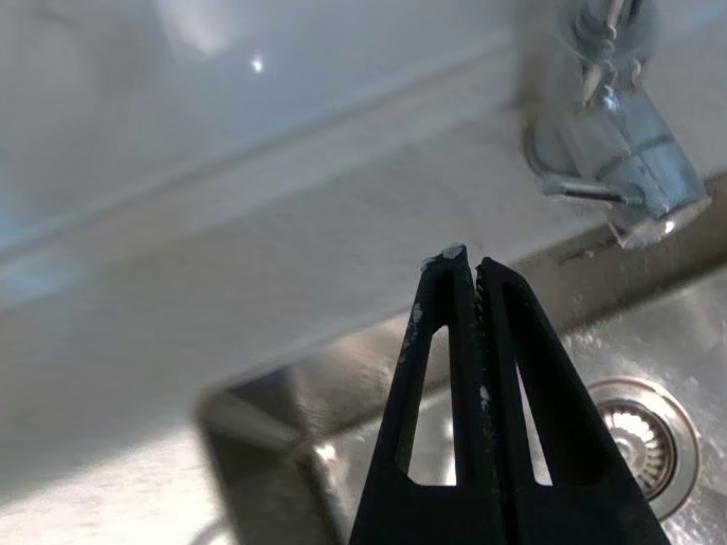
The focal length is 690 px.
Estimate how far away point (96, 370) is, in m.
0.38
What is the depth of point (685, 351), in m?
0.58
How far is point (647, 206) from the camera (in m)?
0.31
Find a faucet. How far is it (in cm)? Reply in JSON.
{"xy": [609, 160], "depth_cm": 31.6}
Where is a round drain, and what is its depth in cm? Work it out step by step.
Location: (647, 419)
Edge pixels: (624, 379), (686, 497)
Apparent span = √((686 − 624)² + (497 − 379)²) = 133 px
True span ≈ 10.4 cm
Distance = focal length × true span ÷ apparent span = 690 × 10.4 ÷ 133 = 54.0 cm
